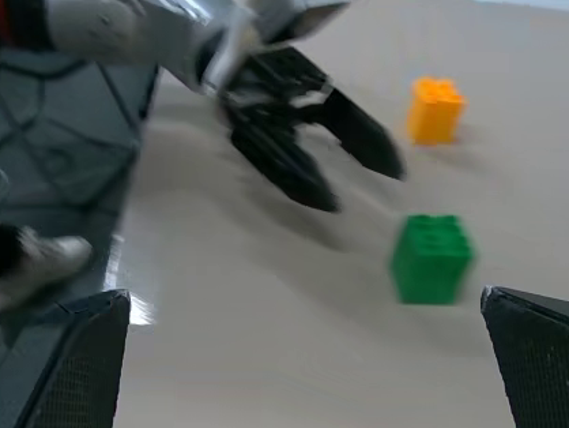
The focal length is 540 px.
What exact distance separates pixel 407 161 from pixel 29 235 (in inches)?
40.58

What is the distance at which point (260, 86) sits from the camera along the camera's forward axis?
1.096ft

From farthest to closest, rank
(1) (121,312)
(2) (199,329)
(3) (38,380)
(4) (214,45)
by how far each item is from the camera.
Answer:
(4) (214,45) > (2) (199,329) > (1) (121,312) > (3) (38,380)

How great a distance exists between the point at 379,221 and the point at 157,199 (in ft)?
0.453

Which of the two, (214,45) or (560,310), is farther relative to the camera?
(214,45)

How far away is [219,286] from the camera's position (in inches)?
11.03

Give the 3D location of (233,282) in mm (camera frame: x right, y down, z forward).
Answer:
(-27, 37, 283)

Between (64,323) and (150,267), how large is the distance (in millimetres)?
215

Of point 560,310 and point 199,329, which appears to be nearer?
point 560,310

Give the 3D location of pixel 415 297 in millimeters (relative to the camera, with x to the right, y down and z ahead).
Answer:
(68, 44, 283)

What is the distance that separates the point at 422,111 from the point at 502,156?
0.243 feet

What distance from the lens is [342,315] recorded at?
0.274 meters

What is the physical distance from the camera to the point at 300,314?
0.271 meters

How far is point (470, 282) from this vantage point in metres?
0.303

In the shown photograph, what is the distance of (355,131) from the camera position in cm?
34.7

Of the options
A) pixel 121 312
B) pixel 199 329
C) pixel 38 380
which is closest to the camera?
pixel 38 380

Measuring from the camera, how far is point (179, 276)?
0.930 ft

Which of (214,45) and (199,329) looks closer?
(199,329)

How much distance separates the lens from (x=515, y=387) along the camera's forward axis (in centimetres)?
9.1

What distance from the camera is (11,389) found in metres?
0.062

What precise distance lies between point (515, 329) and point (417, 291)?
0.192 m

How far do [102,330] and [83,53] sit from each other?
314 mm

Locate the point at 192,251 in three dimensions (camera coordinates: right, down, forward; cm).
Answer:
(-5.2, 2.1, 29.9)
